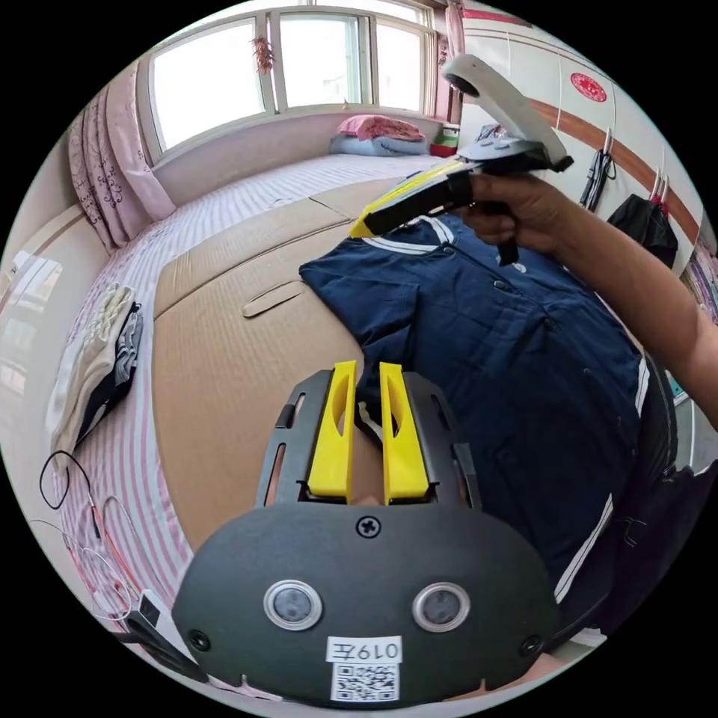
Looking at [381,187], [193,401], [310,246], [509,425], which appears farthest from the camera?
[381,187]

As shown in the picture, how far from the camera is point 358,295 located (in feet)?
1.182

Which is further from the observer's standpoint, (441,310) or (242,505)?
(441,310)

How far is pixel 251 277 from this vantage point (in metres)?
0.428

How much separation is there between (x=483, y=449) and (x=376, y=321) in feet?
0.780

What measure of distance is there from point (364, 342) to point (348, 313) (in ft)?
0.217

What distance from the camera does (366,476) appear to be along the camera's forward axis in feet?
0.735

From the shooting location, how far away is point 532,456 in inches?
8.26

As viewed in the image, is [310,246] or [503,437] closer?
[503,437]

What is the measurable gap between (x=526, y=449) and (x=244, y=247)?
2.557ft

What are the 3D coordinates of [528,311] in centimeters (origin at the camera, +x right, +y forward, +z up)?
(31.9, 32.3, 9.9)

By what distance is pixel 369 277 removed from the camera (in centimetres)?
39.3

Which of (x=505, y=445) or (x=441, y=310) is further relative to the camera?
(x=441, y=310)

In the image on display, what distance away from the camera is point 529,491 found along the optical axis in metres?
0.188

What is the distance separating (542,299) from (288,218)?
0.769m

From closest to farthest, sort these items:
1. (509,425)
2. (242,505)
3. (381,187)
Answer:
(242,505) → (509,425) → (381,187)

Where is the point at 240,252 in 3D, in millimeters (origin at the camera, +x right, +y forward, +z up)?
(-347, 492, 315)

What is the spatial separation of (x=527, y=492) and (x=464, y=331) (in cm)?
25.9

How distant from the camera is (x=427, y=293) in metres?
0.367

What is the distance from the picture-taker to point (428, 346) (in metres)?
0.308

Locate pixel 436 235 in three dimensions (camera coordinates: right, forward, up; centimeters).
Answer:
(19.5, 47.7, 33.5)

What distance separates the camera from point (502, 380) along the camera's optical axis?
27.1 cm

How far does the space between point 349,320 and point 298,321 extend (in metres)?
0.094
